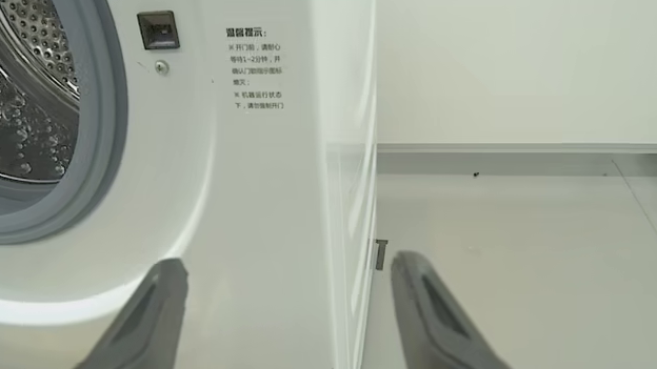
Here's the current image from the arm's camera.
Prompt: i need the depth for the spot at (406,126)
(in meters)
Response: 0.966

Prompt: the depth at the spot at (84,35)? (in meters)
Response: 0.299

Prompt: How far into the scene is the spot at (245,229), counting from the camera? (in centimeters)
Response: 34.2

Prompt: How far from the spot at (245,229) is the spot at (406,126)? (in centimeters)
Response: 66.7

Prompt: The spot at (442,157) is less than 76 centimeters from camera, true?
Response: No.

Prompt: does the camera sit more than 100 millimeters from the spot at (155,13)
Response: Yes.

